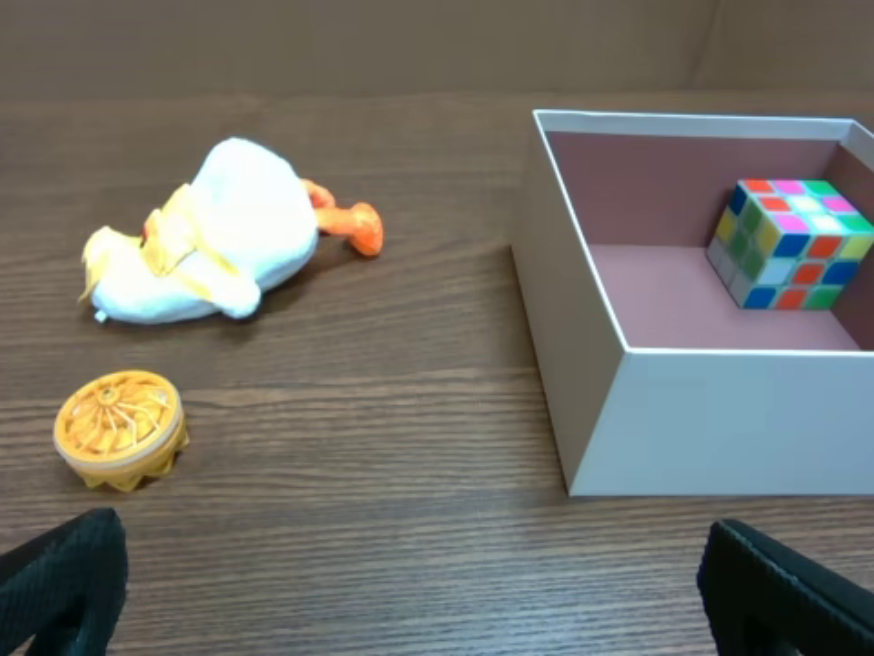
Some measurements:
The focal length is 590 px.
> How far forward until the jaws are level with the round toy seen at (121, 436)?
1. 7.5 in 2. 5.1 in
2. 5.1 in
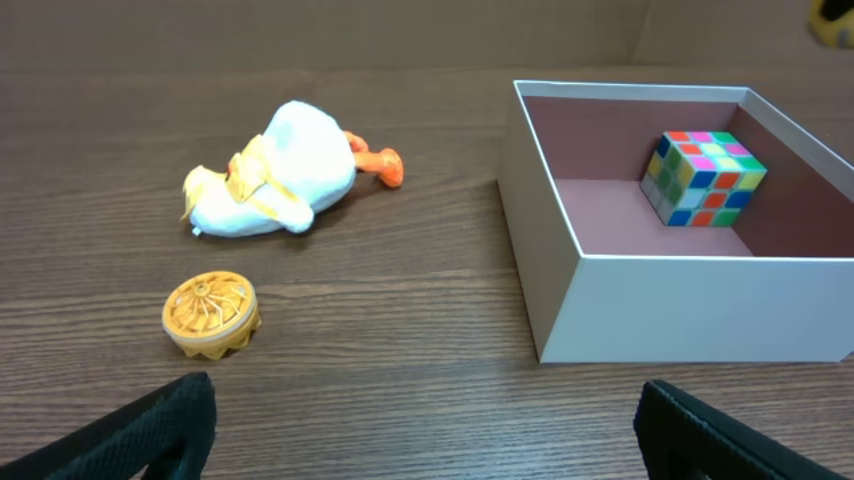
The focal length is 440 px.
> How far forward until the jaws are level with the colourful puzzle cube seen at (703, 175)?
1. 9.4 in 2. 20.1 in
1. 9.4 in
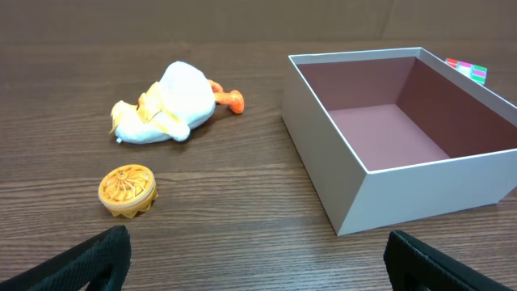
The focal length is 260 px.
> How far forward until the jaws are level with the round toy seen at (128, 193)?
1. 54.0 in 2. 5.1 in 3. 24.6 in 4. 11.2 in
2. 5.1 in
